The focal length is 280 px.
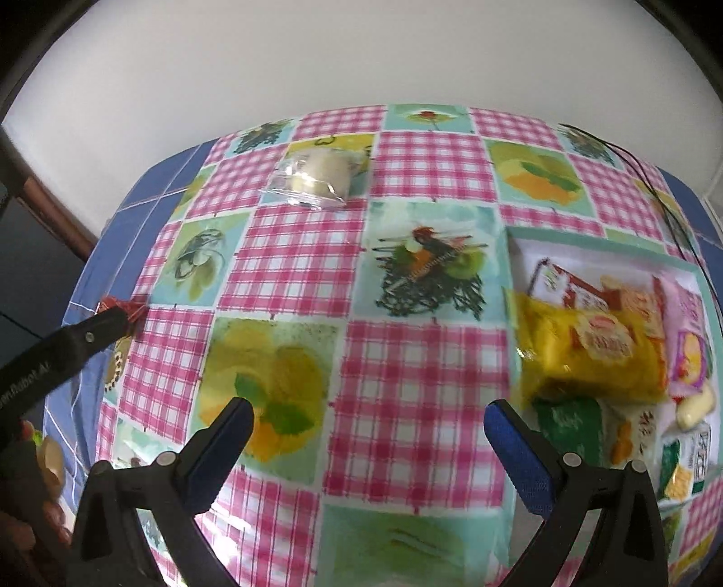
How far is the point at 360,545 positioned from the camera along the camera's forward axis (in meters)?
0.135

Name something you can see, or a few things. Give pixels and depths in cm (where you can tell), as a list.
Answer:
- clear-wrapped pale bun (318, 179)
- tray (587, 253): 18.1 cm

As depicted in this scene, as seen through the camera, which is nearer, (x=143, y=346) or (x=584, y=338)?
(x=584, y=338)

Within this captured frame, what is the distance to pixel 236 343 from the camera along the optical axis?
0.209 metres

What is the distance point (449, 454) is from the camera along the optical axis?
155 mm

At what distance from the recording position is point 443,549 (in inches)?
4.99

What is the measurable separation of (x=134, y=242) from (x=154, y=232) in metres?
0.055

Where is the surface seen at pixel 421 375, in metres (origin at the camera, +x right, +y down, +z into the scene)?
(0.036, 0.038, 0.179)

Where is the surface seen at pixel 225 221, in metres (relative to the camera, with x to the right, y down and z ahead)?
(-0.160, -0.109, 0.274)

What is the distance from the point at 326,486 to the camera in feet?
0.511

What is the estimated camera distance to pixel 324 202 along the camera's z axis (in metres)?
0.218

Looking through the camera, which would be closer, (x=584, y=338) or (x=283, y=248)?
(x=584, y=338)

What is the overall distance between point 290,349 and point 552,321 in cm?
17.4

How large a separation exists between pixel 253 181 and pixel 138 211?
28.9cm

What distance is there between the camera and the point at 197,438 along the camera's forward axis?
73 millimetres

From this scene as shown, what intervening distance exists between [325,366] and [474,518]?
0.147 meters

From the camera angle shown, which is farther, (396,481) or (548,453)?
(396,481)

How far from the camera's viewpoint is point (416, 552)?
12.8 cm
